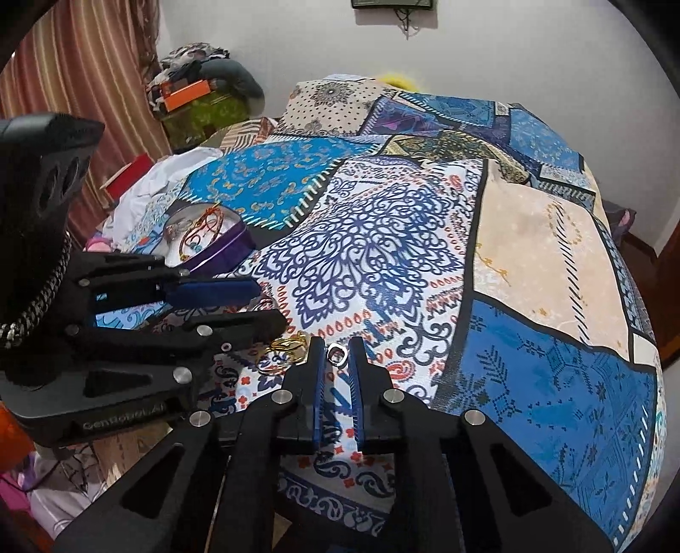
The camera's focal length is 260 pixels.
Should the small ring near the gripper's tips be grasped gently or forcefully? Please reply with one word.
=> Gently
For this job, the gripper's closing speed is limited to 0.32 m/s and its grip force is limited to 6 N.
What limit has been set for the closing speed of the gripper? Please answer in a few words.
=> 0.32 m/s
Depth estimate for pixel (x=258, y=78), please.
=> It's 129.6 centimeters away.
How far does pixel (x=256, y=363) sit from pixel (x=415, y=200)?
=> My estimate is 14.9 centimeters.
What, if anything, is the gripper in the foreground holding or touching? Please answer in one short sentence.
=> A small silver-coloured ring is between the tips of its jaws, although it is not clear whether they are touching it.
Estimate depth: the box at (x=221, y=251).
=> 20.5 centimeters.
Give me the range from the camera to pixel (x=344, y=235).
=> Roughly 16.1 centimeters from the viewpoint.
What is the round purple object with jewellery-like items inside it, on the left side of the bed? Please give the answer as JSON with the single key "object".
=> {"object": "container"}
